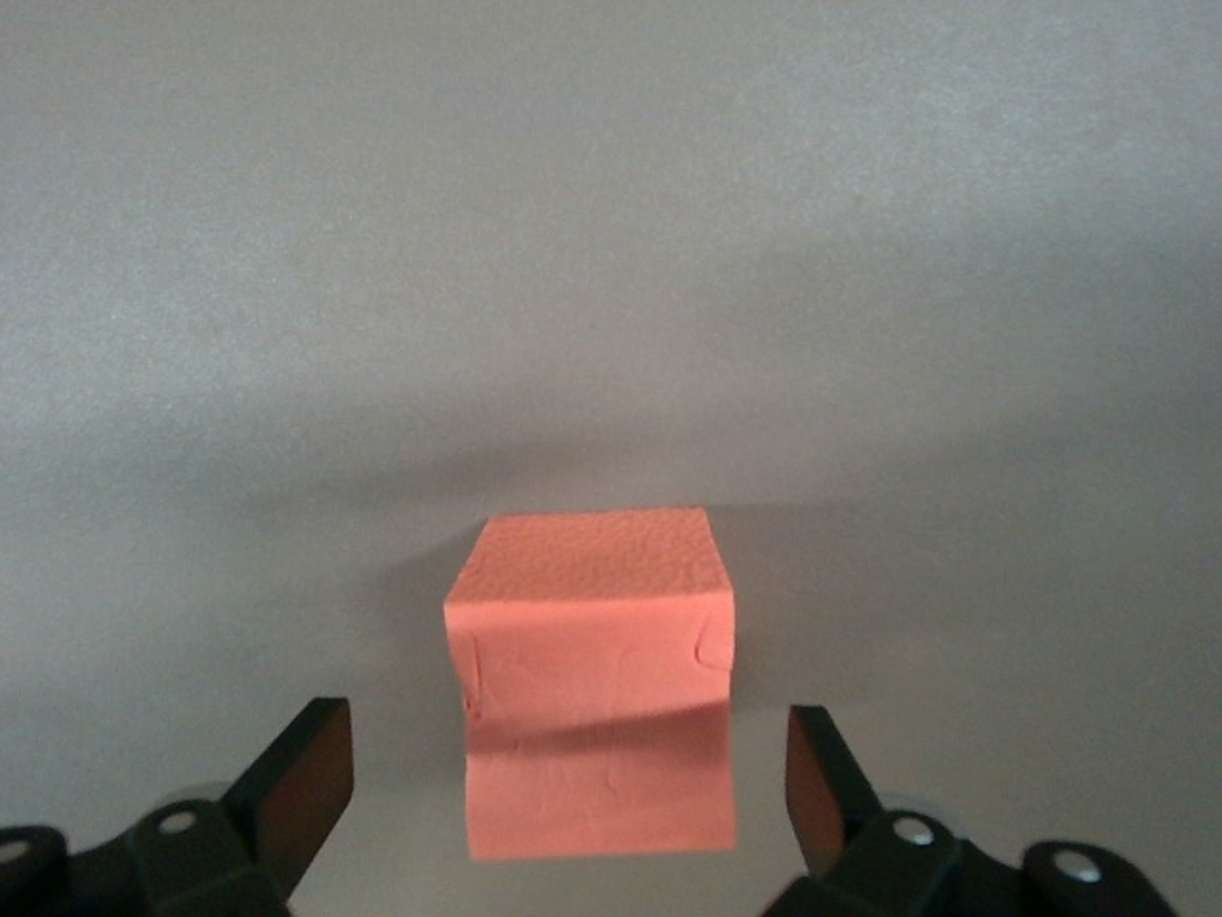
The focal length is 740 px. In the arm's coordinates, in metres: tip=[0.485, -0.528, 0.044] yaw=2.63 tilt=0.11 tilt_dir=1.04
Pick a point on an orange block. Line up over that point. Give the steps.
Orange block: pixel (587, 619)
Spot straight below the gripper: (570, 746)
Error right in the picture ~ 0.005 m
Error up in the picture ~ 0.034 m
Picture right, in the arm's axes = (cos(yaw), sin(yaw)) = (cos(2.63), sin(2.63)) = (-0.872, 0.490)
Picture up, in the arm's axes = (-sin(yaw), cos(yaw)) = (-0.490, -0.872)
Move = error right * picture right + error up * picture up = 0.005 * (-0.872, 0.490) + 0.034 * (-0.490, -0.872) = (-0.021, -0.027) m
New position = tip + move = (0.485, -0.528) + (-0.021, -0.027) = (0.464, -0.555) m
Length of the move = sqrt((-0.021)**2 + (-0.027)**2) = 0.034 m
Lined up to begin with (within 0.02 m)? 0.034 >= 0.02, so no
